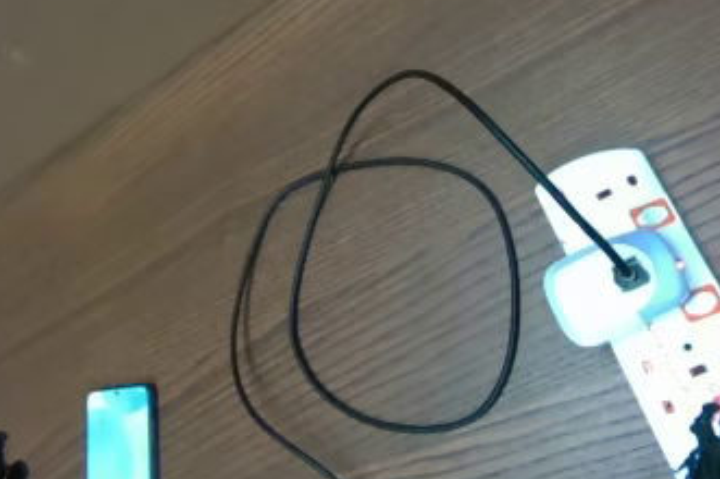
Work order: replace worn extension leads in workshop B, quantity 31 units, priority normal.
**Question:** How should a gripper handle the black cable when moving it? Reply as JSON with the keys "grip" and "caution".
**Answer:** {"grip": "hold it gently and move it slowly", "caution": "avoid yanking or sharply bending it"}

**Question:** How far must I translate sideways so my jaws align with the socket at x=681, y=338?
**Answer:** 18 cm to the right.

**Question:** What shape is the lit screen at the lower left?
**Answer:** Rectangular

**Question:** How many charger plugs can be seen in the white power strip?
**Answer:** There is one charger plug in the power strip.

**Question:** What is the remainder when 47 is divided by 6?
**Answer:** The remainder is 5.

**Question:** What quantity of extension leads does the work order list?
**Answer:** The work order lists 31 units.

